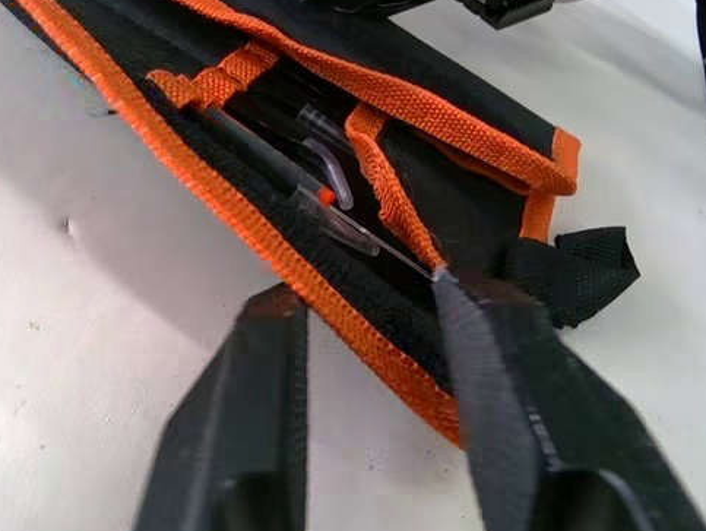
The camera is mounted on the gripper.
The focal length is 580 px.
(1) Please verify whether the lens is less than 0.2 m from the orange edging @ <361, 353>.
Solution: yep
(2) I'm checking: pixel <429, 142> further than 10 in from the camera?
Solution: nope
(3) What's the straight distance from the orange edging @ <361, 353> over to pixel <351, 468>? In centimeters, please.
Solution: about 2.3 cm
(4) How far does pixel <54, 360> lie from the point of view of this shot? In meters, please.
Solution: about 0.100 m
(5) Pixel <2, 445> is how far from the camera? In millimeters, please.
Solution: about 90 mm
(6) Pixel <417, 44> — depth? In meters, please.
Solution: about 0.170 m
